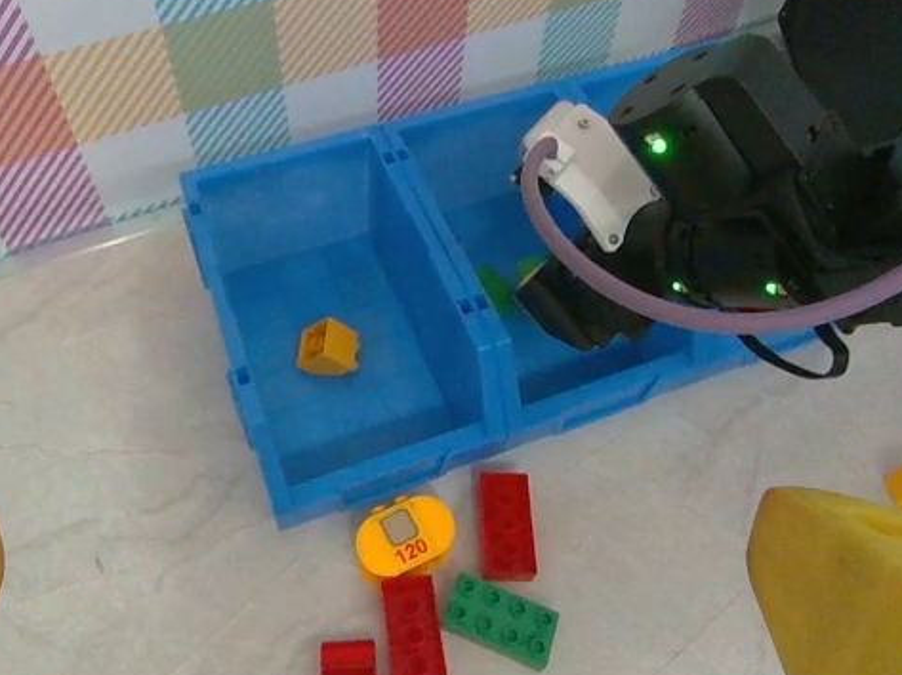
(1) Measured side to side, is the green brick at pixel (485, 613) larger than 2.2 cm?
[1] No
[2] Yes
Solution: [2]
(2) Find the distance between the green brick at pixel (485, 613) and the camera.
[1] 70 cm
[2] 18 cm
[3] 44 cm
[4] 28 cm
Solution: [3]
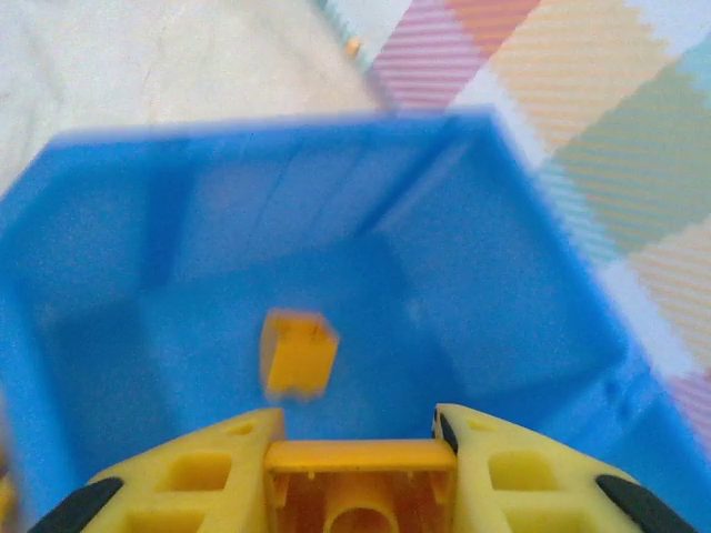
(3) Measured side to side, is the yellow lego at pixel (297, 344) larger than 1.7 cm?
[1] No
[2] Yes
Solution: [2]
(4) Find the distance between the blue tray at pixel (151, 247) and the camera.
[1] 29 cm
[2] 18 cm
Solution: [2]
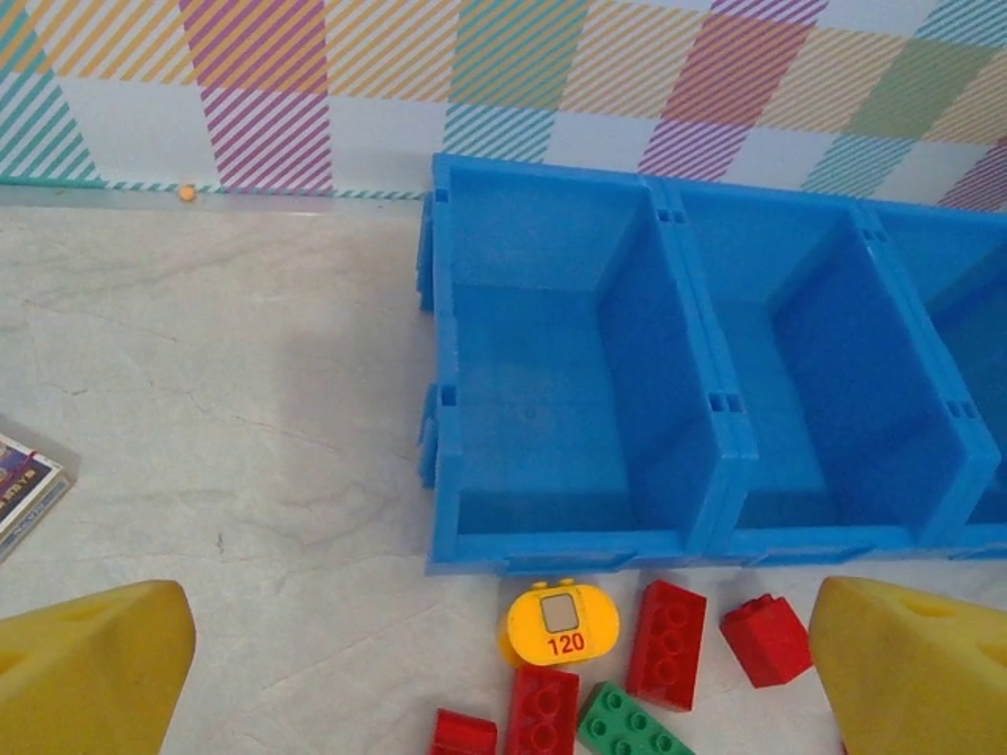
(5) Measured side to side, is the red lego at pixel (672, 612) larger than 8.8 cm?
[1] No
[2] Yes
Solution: [1]
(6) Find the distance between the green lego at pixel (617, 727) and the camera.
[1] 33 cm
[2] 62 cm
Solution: [1]
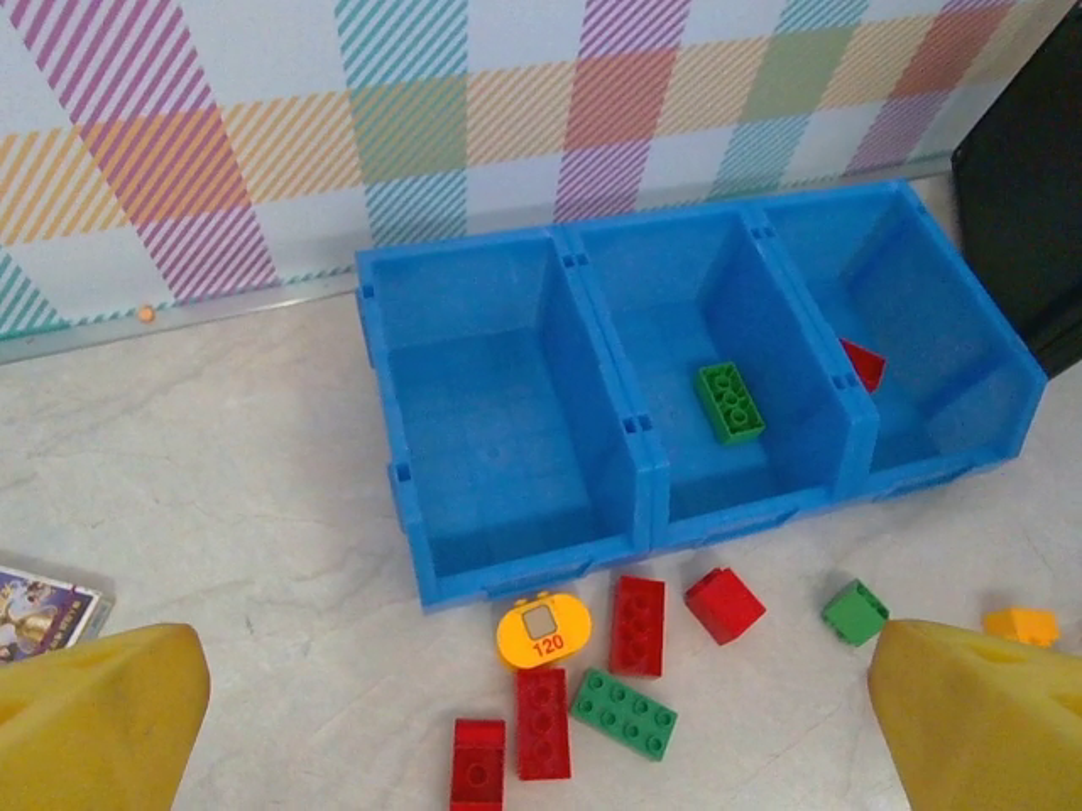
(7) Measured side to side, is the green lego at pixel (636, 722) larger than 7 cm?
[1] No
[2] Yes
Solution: [1]
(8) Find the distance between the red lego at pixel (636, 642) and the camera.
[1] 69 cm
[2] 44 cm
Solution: [2]
